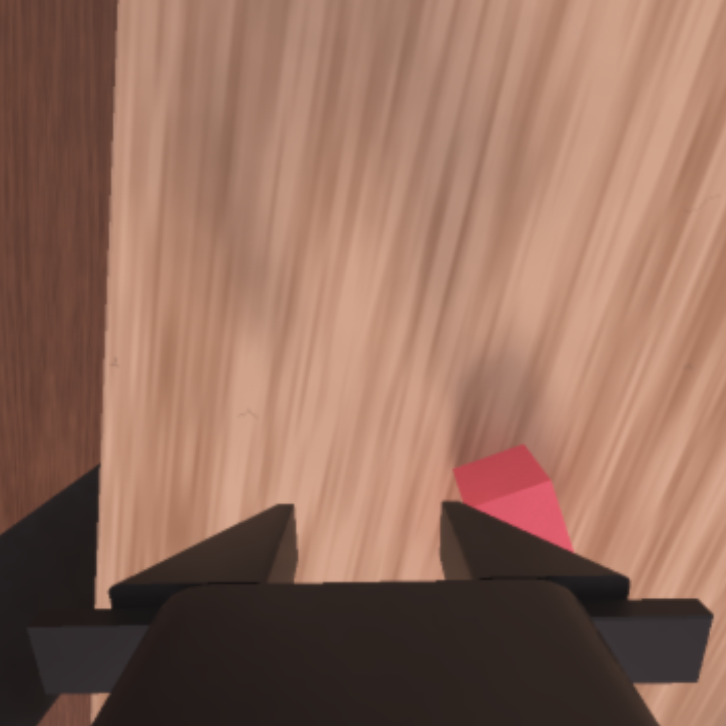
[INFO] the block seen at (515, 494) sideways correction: Right by 4cm.
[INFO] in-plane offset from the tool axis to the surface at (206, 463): Left by 6cm, up by 0cm.
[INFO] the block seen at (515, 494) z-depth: 15cm.
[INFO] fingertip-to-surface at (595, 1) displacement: Right by 6cm, up by 13cm, forward by 4cm.
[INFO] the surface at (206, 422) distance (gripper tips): 7cm.
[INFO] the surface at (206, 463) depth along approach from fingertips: 4cm.
